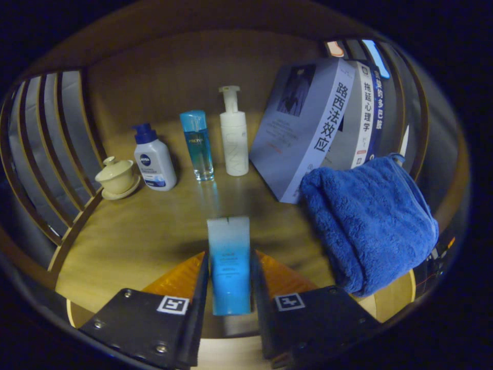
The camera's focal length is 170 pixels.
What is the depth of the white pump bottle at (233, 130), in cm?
28.1
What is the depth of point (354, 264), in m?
0.100
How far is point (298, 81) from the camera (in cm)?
18.3
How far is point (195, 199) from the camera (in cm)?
27.0
